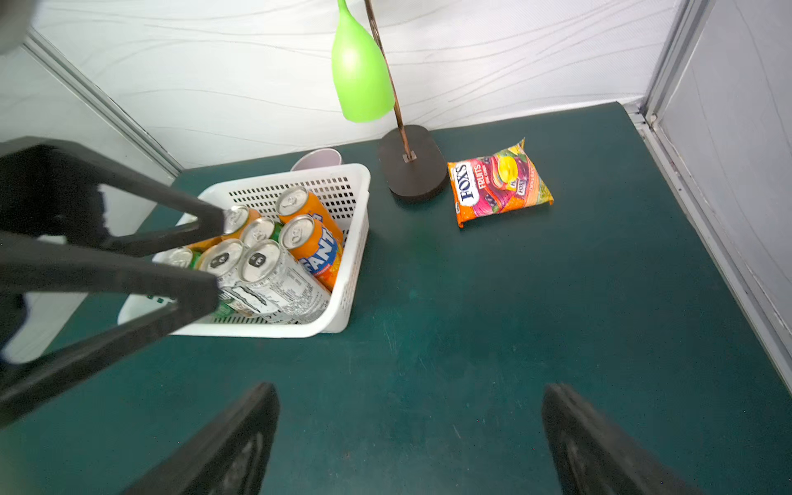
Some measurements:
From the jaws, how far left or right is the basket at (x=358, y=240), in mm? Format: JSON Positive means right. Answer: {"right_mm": -63}
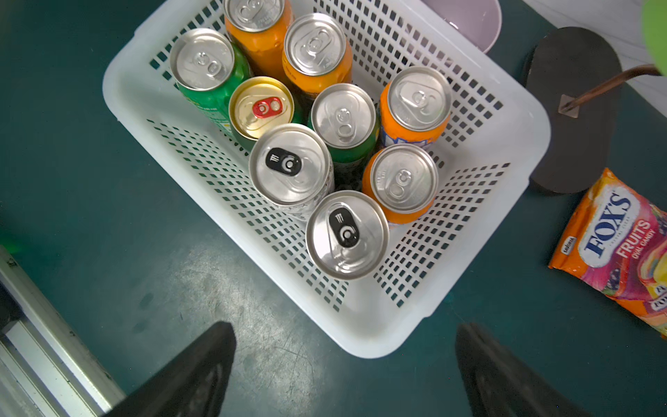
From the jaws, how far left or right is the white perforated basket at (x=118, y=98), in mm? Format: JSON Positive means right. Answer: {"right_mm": -205}
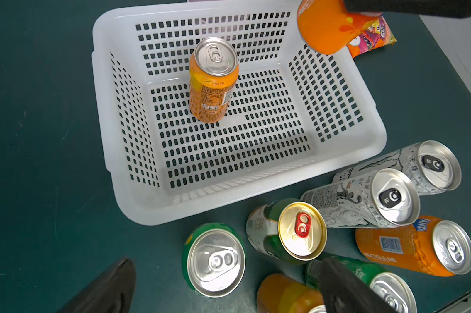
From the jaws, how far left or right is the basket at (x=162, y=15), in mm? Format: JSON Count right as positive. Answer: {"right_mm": -89}
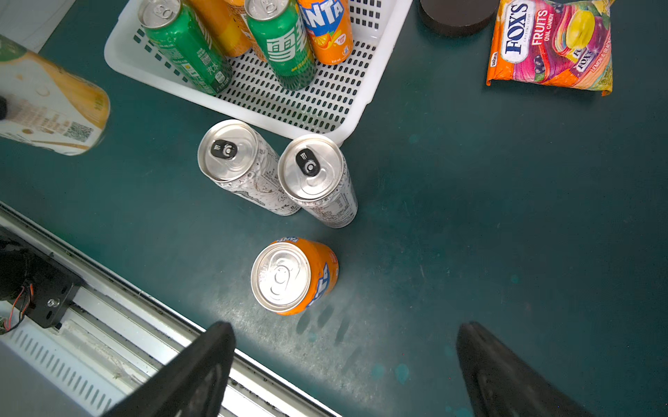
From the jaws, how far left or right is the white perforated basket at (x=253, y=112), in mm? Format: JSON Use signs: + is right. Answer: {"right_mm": -97}
